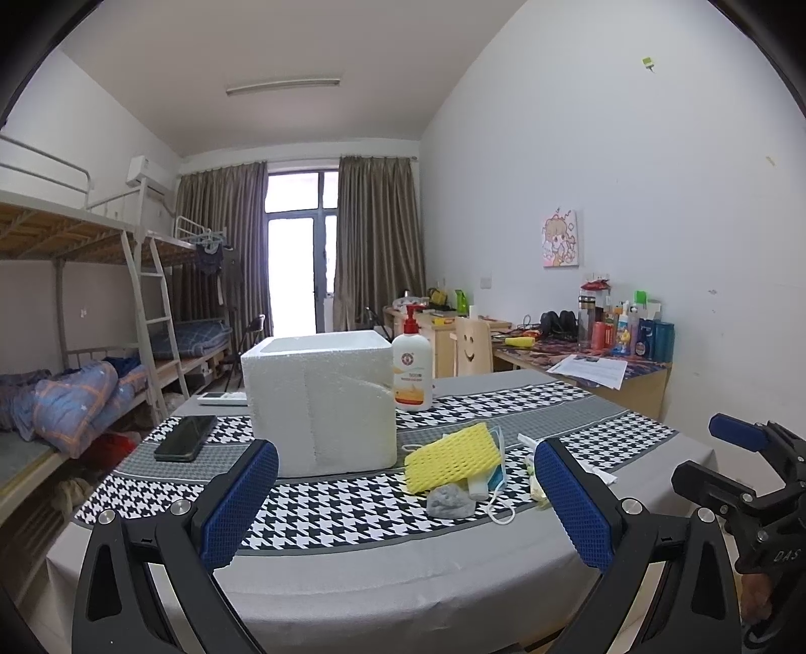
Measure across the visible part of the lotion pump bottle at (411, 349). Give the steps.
Real size ≈ 19.2 cm
Edges: (410, 305), (414, 410)
Size in pixels = √((414 − 410)² + (410 − 305)²) = 105 px
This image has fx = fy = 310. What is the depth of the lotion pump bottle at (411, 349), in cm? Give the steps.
Depth = focal length × real size ÷ size in pixels = 310 × 19.2 ÷ 105 = 56.7 cm
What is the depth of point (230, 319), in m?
3.31
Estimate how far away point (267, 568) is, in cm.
20.1
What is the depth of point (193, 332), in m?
2.81
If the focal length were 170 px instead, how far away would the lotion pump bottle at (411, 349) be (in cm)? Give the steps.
Depth = focal length × real size ÷ size in pixels = 170 × 19.2 ÷ 105 = 31.1 cm
